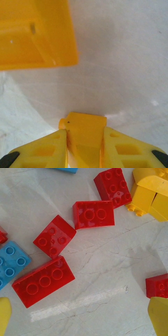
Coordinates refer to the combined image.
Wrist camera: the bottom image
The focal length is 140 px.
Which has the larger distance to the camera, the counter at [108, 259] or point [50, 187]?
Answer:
the counter at [108, 259]
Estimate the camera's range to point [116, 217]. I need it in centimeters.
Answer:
20.1 centimeters
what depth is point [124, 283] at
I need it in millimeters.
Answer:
213 millimeters
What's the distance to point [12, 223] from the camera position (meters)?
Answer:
0.159 meters
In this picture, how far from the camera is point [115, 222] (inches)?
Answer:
7.9 inches
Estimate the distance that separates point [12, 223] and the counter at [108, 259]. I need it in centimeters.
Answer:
13.6 centimeters
